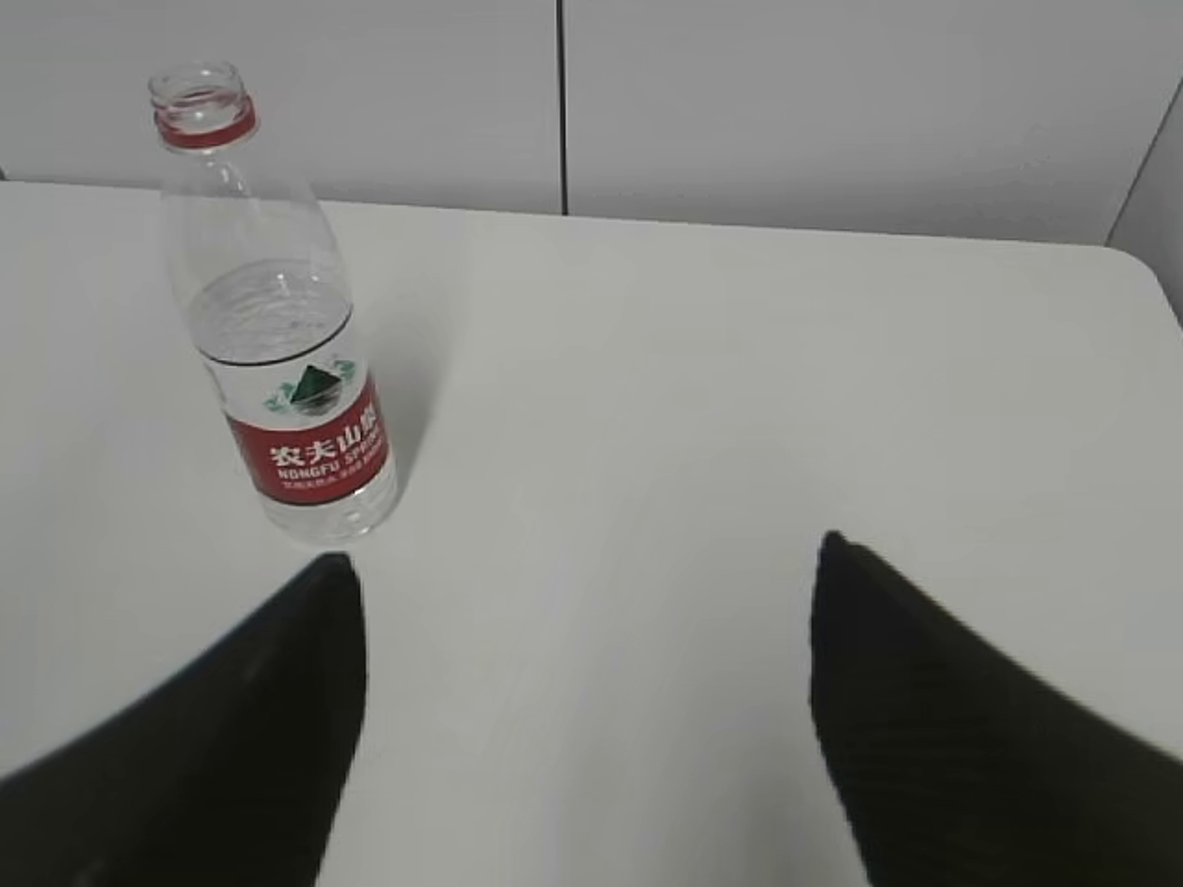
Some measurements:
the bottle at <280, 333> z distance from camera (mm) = 349
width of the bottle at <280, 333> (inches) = 2.4
